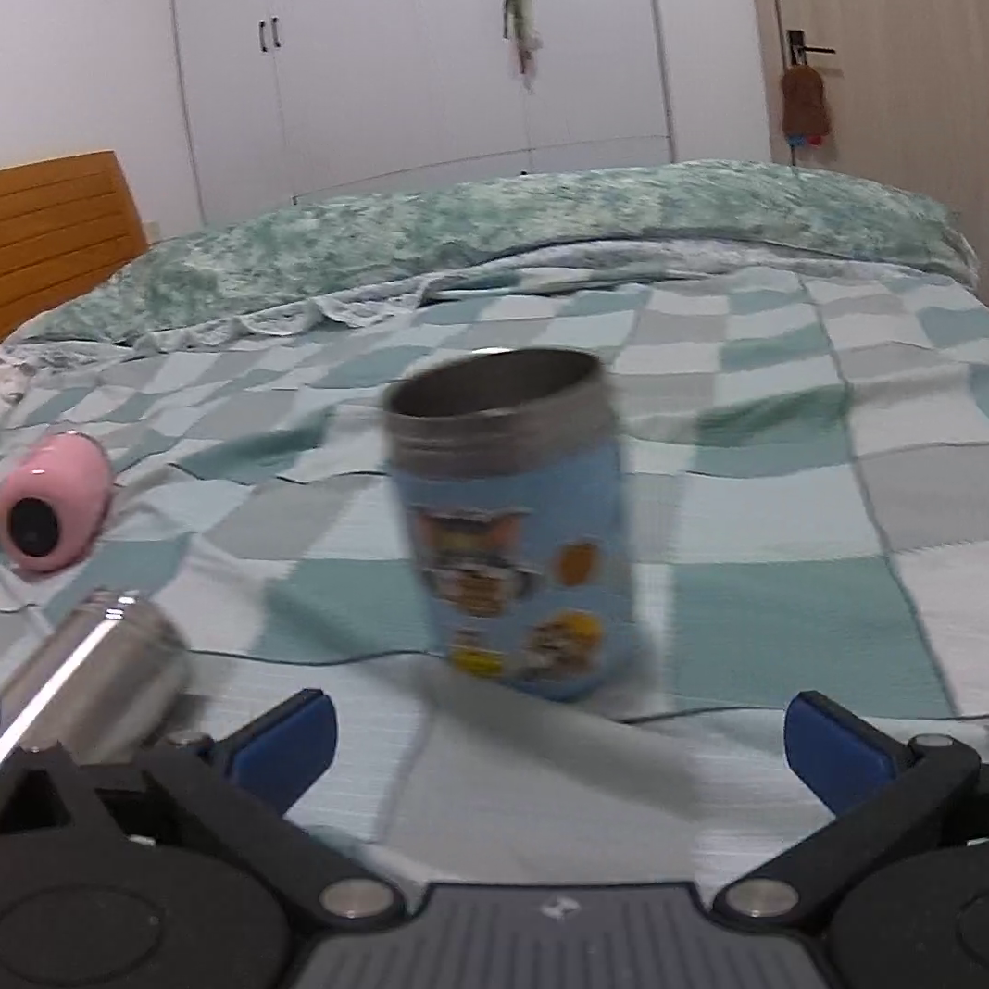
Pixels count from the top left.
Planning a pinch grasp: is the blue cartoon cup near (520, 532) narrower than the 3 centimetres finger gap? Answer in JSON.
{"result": false}
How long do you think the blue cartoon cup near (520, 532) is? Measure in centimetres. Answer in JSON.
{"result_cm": 12.6}
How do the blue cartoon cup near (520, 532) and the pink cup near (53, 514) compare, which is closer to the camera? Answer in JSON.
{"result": "blue cartoon cup"}
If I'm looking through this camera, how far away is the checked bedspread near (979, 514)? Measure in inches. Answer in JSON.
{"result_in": 11.8}
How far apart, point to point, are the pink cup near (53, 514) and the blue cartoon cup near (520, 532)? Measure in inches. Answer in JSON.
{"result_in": 15.2}
